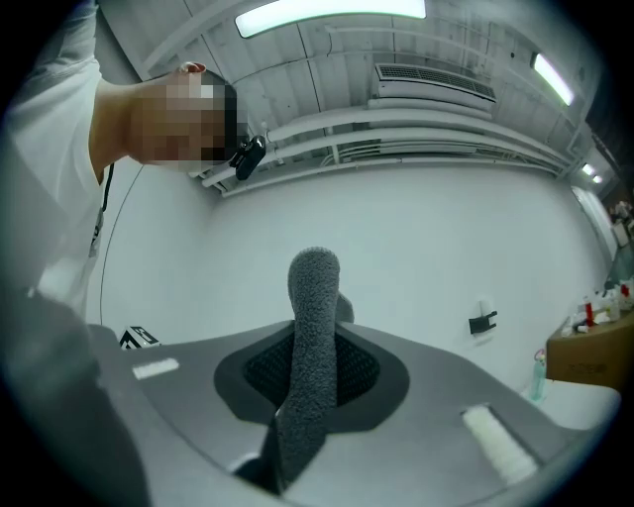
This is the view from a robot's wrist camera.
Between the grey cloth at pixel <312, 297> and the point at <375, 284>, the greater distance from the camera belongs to the point at <375, 284>.
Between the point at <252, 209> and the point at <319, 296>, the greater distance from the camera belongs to the point at <252, 209>.
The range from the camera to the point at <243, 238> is 125.8 cm.
